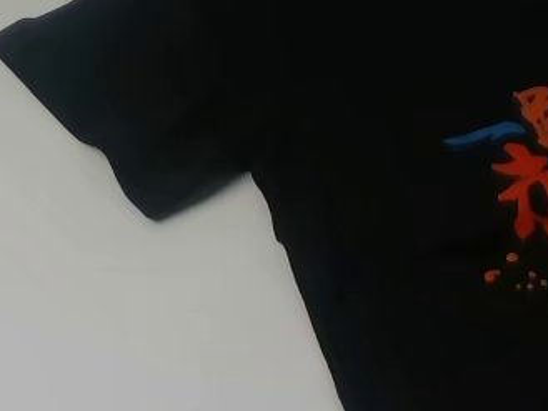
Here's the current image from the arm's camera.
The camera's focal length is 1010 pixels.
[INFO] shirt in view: yes
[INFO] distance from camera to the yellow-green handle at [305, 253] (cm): yellow-green handle not visible
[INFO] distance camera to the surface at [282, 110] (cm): 56
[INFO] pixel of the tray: can't see any tray
